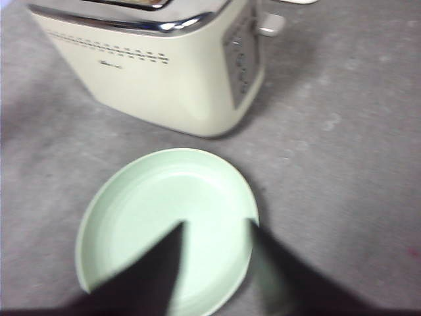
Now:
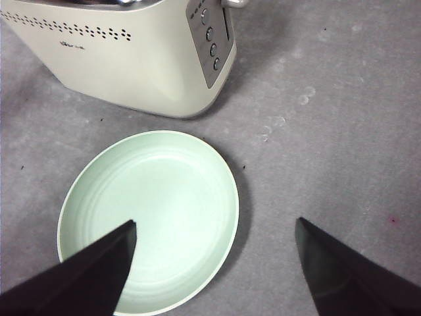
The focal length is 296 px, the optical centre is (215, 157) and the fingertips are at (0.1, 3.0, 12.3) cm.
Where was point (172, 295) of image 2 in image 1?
[187, 312]
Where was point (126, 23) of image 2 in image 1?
[165, 48]
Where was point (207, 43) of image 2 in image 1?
[237, 68]
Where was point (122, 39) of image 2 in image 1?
[159, 62]
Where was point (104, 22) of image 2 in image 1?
[144, 45]
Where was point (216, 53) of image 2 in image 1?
[245, 78]
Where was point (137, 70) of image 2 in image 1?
[169, 90]
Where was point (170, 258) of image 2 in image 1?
[185, 275]
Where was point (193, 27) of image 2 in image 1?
[226, 54]
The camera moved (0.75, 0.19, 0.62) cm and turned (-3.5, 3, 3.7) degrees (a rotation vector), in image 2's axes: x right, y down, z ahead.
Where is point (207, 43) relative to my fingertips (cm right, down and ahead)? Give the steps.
Same point in image 1: (237, 68)
Lens distortion: small
With the camera's turn undone = (237, 68) rotated by (3.5, -3, -3.7) degrees = (215, 47)
Parallax in x = 215 - 207 = 8 px, too small to triangulate
Estimated depth ≈ 31.5 cm
Right of the camera = (x - centre x) × depth / focal length = (207 - 215) × 31.5 / 296 = -0.9 cm
Down from the camera = (y - centre y) × depth / focal length = (43 - 157) × 31.5 / 296 = -12.1 cm
From the fingertips = (right, down, depth) - fingertips = (-0.9, -12.1, 31.5) - (0.1, 3.0, 12.3) = (-1.0, -15.1, 19.2) cm
If I closed now, would that point be between the fingertips? no
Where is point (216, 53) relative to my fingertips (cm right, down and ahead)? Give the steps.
Same point in image 1: (245, 78)
Lens distortion: small
With the camera's turn undone = (245, 78) rotated by (3.5, -3, -3.7) degrees = (224, 57)
Parallax in x = 224 - 216 = 8 px, too small to triangulate
Estimated depth ≈ 34.1 cm
Right of the camera = (x - centre x) × depth / focal length = (216 - 215) × 34.1 / 296 = 0.1 cm
Down from the camera = (y - centre y) × depth / focal length = (53 - 157) × 34.1 / 296 = -12.0 cm
From the fingertips = (right, down, depth) - fingertips = (0.1, -12.0, 34.1) - (0.1, 3.0, 12.3) = (0.0, -15.0, 21.8) cm
If I closed now, would that point be between the fingertips? no
